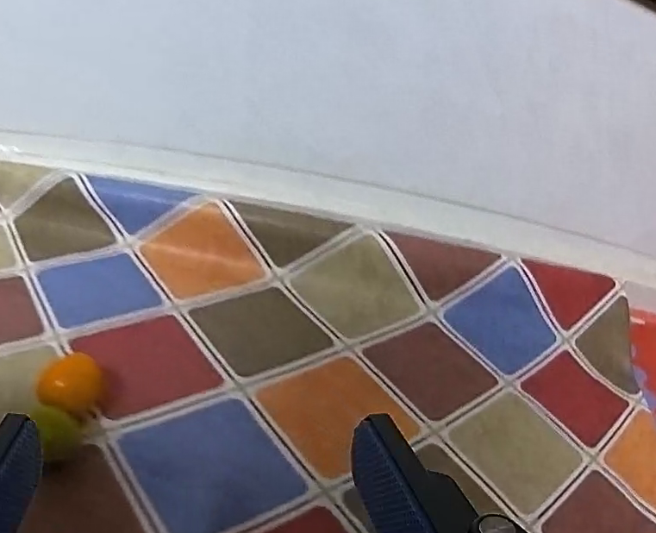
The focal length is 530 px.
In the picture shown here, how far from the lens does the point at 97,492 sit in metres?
0.20

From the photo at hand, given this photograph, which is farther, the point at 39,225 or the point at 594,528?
the point at 39,225

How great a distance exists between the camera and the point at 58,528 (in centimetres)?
18.2

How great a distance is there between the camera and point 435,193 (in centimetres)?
38.7

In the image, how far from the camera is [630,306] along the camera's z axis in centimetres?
40.7

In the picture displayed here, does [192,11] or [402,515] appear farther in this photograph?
[192,11]

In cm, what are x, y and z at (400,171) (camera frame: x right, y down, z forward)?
(5.4, -6.8, 37.9)

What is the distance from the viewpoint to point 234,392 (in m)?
0.27

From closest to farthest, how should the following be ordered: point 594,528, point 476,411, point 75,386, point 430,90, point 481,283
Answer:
point 75,386, point 594,528, point 476,411, point 430,90, point 481,283

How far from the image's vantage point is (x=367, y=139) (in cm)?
36.7

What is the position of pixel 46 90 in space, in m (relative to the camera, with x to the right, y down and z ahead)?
(-0.206, -0.137, 0.346)

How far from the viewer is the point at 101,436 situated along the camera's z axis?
0.748 ft

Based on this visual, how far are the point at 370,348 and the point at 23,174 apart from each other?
0.28m

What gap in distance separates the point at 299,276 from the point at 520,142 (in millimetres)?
188

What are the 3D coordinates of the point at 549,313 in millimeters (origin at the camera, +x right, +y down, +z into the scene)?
(169, 33, 376)

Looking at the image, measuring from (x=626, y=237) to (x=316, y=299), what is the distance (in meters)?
0.27

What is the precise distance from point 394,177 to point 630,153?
19.5 centimetres

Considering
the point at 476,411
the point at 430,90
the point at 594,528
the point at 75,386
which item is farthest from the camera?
the point at 430,90

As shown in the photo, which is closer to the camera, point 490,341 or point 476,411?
point 476,411

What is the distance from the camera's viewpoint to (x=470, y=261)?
37.3cm

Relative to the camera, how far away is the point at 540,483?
263 mm

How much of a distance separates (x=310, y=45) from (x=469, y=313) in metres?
0.21

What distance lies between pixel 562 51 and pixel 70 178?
1.204ft
